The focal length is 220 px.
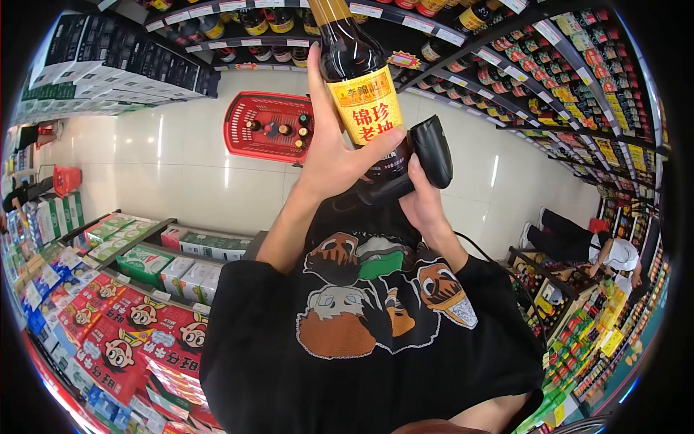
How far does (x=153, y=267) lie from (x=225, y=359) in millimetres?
942

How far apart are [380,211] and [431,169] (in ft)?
0.58

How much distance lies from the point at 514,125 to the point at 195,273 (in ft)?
6.74

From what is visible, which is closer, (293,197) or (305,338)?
(305,338)

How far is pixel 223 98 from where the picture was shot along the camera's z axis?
1176 millimetres

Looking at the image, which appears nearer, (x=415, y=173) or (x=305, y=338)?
(x=305, y=338)

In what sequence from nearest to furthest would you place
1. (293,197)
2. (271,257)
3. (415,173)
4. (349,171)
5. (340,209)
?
(349,171) → (415,173) → (293,197) → (271,257) → (340,209)

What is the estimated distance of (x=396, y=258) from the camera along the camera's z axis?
0.32 m

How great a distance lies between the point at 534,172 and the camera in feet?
4.49

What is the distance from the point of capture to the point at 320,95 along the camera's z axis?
0.647ft

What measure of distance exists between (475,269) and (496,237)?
5.353 feet

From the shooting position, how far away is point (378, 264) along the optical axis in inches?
12.16

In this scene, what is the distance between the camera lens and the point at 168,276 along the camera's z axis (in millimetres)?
733

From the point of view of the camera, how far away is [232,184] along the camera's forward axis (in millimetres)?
3380

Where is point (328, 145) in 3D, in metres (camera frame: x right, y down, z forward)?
(-0.010, -0.064, 0.214)

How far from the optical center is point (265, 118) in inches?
43.91

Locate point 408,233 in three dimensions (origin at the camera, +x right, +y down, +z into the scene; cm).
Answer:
(14.2, 4.6, 43.5)

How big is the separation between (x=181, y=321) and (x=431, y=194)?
2.631 ft

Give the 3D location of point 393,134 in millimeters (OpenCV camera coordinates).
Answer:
(54, -75, 205)

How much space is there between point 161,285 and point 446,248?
1.11 m

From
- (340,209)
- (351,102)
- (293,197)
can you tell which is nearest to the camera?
(351,102)

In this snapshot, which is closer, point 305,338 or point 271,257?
point 305,338

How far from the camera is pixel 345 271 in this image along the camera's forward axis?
12.05 inches
